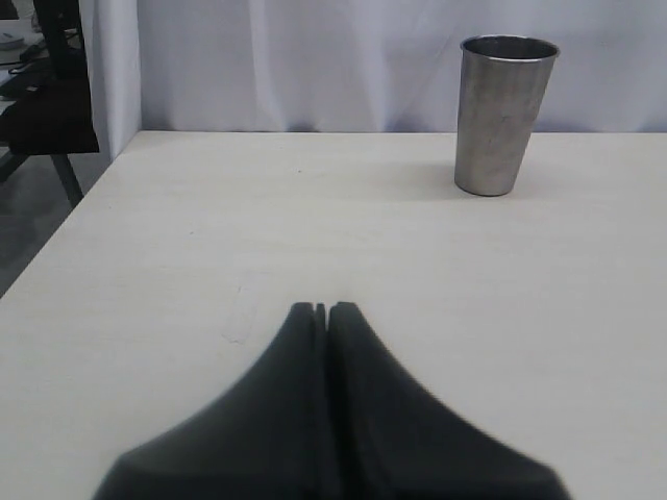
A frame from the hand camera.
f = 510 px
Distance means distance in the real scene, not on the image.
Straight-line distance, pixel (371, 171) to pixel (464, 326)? 253 mm.
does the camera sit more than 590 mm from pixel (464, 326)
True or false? False.
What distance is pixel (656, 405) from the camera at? 317 mm.
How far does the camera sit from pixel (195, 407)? 317 mm.
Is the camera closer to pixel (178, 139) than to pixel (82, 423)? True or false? False.
